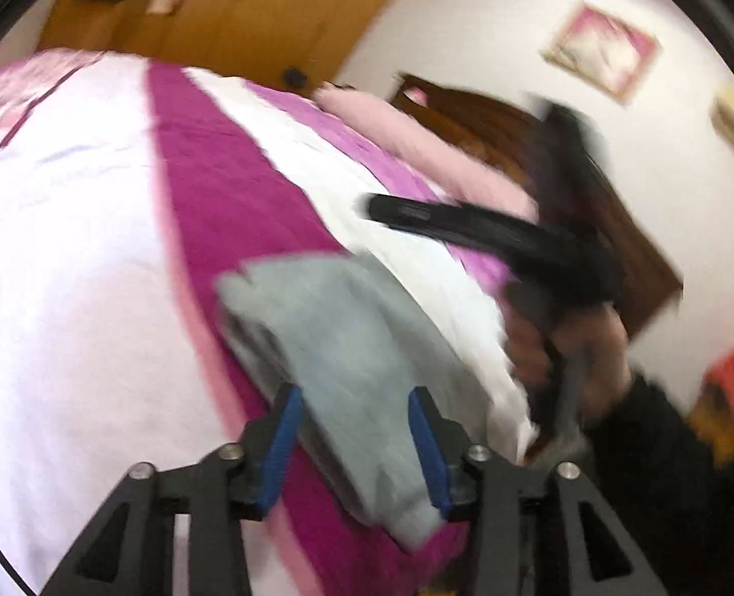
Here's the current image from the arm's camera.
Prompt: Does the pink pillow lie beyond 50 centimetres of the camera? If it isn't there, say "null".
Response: Yes

